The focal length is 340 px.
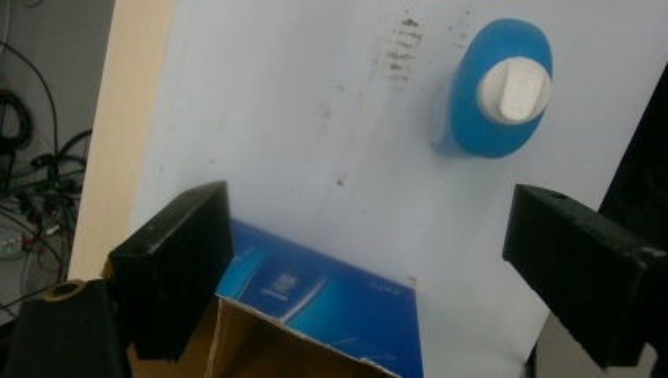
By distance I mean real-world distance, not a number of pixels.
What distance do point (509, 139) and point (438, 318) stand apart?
10.22 inches

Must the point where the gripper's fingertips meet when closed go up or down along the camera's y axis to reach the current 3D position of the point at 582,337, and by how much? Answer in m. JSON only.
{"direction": "down", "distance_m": 0.024}

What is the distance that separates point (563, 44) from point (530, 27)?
0.18 meters

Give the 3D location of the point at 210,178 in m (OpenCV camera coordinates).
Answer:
(-0.149, -0.013, 0.409)

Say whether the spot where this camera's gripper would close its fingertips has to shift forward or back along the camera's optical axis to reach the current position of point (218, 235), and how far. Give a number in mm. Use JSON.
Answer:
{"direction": "back", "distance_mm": 23}

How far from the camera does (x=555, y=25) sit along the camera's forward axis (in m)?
0.33

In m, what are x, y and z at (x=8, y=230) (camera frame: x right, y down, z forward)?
(-1.226, 0.156, 1.279)

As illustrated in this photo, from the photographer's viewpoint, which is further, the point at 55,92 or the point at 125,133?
the point at 55,92

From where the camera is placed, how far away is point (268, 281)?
0.29 metres

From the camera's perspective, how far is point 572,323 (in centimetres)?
7.5

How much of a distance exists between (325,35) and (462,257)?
281mm

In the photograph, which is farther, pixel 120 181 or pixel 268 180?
pixel 120 181

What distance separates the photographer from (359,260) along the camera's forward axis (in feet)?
1.28

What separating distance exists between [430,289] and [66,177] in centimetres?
135.3

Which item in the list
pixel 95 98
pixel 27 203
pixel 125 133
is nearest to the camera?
pixel 125 133

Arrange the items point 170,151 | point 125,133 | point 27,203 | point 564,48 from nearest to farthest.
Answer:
point 564,48, point 170,151, point 125,133, point 27,203

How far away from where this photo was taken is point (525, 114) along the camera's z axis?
162 mm

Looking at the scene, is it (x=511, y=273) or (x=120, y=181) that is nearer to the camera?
(x=511, y=273)

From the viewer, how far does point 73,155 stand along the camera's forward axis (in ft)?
3.92

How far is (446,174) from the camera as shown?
36.1 cm

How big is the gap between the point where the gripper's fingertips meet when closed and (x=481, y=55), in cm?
13.1

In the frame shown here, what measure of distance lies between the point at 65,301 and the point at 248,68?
14.31 inches

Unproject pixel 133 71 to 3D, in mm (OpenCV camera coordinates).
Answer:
(-254, -148, 428)

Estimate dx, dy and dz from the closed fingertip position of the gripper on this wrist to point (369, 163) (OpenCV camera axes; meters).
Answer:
(0.029, -0.036, 0.260)

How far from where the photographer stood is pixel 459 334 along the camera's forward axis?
380 mm

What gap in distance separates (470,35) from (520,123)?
0.702ft

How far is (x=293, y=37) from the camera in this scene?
37.1 cm
